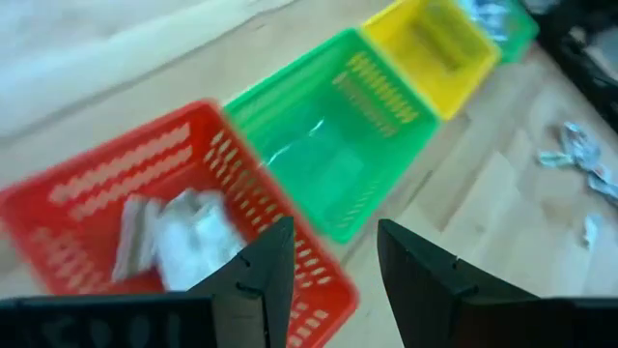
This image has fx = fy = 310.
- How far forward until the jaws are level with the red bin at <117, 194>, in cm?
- about 7.9 cm
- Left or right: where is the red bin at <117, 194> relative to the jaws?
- left
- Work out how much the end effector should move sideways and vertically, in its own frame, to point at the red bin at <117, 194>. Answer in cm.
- 13.1 cm to the left, 2.1 cm down
